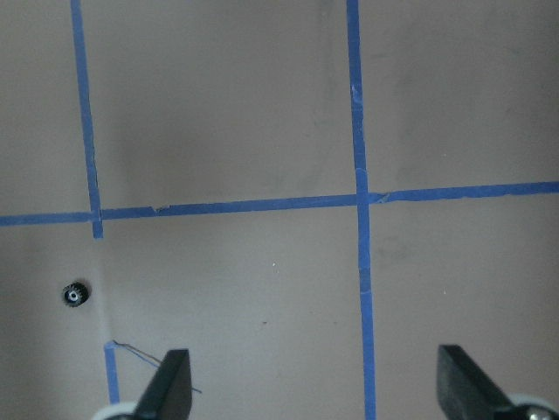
Question: left or right to line up w/ the small black toothed bearing gear at pixel (74, 293)?
A. right
B. left
Answer: B

Question: How far ahead of your fingertips is the small black toothed bearing gear at pixel (74, 293), counting only the way the gripper faces?
A. 8.6 inches
B. 4.2 inches
Answer: A

